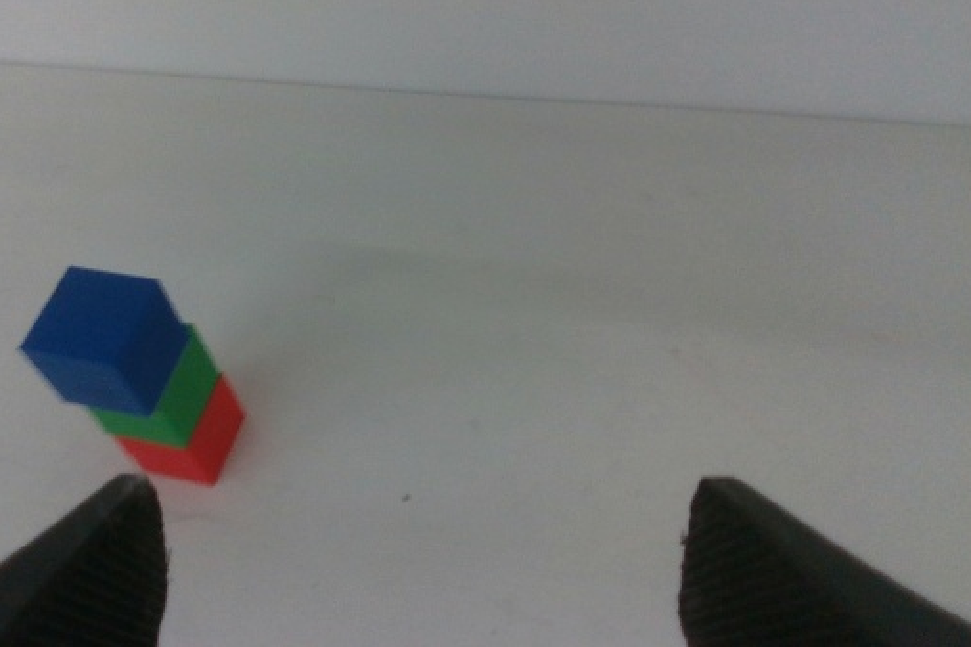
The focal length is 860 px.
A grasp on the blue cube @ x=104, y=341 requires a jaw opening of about 67 mm.
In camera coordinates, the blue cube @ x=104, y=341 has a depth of 404 mm.
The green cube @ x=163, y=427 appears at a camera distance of 453 mm.
